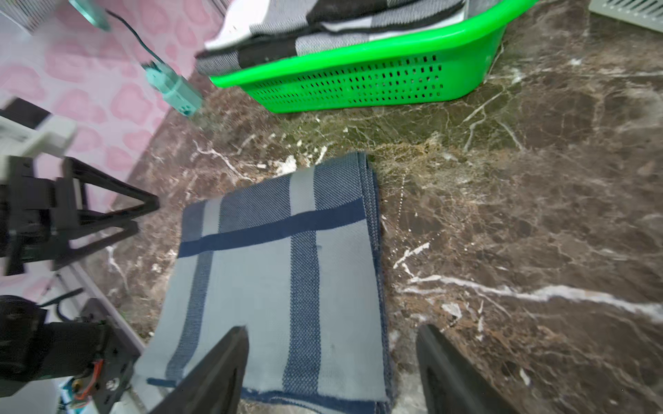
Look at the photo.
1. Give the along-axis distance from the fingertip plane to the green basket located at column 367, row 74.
About 8.1 inches along the axis.
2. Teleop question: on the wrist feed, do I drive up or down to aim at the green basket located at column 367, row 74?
Shift up, then it points at the green basket located at column 367, row 74.
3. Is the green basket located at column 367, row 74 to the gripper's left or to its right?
I'd say right.
